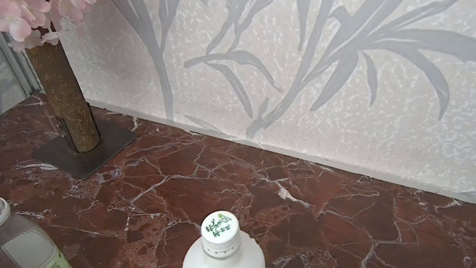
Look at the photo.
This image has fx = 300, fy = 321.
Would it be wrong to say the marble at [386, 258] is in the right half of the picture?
No
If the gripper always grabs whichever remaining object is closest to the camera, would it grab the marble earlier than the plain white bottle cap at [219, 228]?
No
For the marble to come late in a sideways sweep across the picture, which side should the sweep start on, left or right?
Left
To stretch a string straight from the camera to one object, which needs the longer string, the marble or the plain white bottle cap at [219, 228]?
The marble
